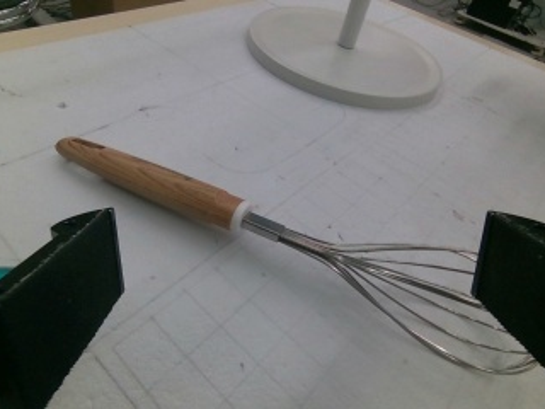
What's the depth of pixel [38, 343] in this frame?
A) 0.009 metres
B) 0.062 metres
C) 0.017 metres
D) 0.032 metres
B
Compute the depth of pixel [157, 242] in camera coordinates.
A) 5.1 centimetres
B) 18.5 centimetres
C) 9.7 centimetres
B
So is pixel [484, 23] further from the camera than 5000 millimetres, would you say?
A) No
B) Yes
A
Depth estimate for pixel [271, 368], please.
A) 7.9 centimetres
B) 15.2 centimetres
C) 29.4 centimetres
B
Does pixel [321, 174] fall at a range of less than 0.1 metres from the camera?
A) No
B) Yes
A
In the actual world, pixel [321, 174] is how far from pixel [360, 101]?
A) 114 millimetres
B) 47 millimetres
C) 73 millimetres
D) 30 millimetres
A
